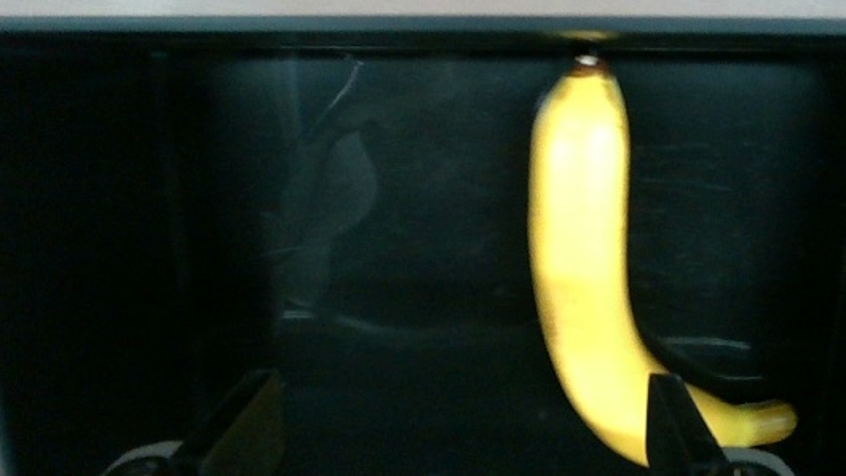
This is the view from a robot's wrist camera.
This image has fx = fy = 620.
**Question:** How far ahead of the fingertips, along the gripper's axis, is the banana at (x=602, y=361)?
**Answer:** around 74 mm

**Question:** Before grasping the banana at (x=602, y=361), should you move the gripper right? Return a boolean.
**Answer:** true

